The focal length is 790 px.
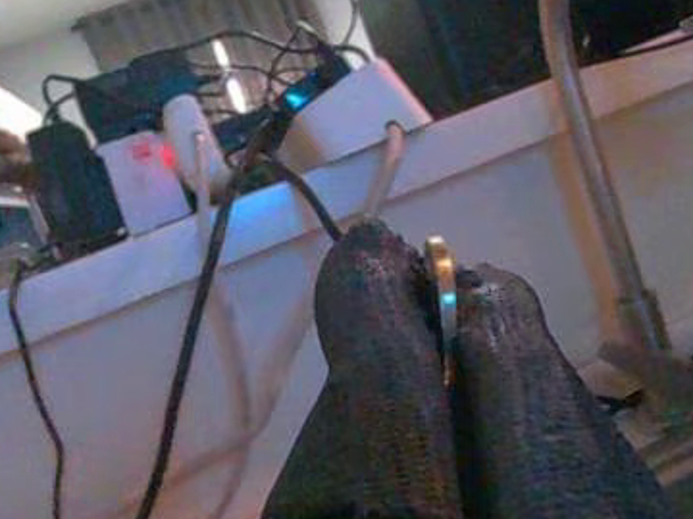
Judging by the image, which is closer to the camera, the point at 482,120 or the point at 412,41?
the point at 482,120

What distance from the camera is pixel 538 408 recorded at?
6.7 centimetres

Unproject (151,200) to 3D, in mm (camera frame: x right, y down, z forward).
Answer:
(-124, -37, 493)

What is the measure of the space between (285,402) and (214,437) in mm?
47

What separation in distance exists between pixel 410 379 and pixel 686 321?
0.530 meters

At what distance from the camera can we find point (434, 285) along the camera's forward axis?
9.2 centimetres

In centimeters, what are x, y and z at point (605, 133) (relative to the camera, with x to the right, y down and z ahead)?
(17.2, -8.4, 51.1)

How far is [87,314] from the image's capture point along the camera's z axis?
1.467 feet

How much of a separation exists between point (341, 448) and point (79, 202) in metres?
0.468

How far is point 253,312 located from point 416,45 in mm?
260

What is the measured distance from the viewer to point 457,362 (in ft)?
0.266

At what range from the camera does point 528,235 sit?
1.658 ft

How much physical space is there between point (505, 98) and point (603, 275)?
13.4cm

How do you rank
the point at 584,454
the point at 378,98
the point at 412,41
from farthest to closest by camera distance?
the point at 412,41, the point at 378,98, the point at 584,454

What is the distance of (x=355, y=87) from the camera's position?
0.445 meters

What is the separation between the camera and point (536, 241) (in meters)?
0.507

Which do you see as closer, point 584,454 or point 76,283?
point 584,454

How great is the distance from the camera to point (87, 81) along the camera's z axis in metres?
0.490

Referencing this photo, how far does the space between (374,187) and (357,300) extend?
351mm

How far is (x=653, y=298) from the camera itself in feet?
1.564

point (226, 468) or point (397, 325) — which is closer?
point (397, 325)

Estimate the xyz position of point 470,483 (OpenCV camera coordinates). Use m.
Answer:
(0.011, 0.020, 0.067)

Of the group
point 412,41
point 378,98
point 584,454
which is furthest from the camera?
point 412,41
